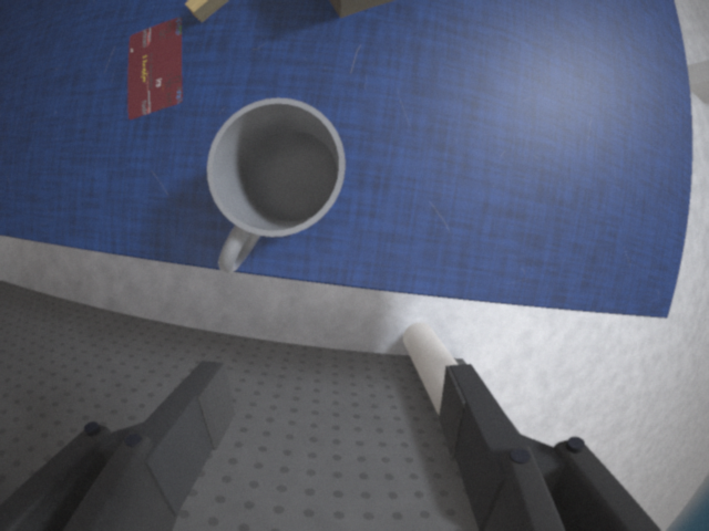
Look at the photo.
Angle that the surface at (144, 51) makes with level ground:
0°
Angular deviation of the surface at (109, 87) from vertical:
90°
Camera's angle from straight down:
12°
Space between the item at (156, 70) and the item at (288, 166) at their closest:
3 inches
